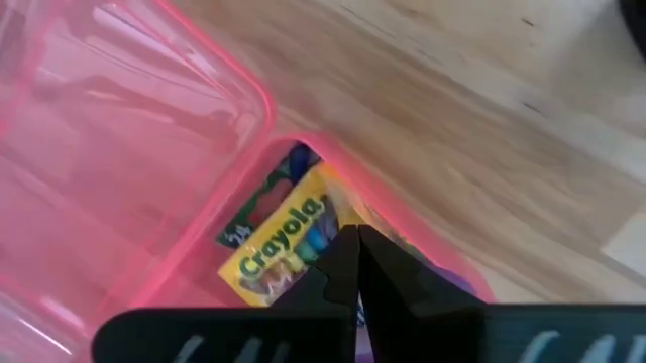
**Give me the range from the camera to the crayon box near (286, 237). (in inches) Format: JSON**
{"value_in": 6}

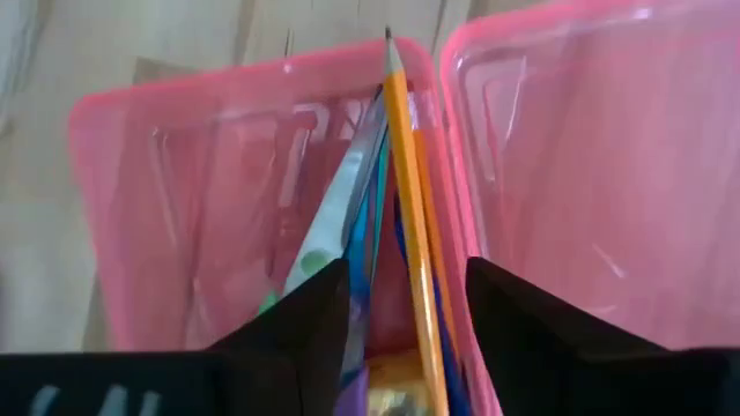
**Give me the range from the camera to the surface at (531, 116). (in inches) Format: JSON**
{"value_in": 6}

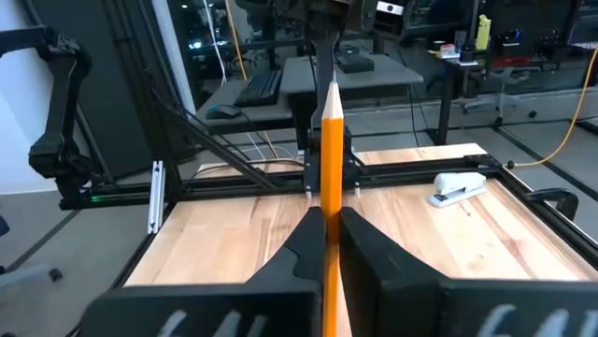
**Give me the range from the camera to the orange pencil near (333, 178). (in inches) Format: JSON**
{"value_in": 4}

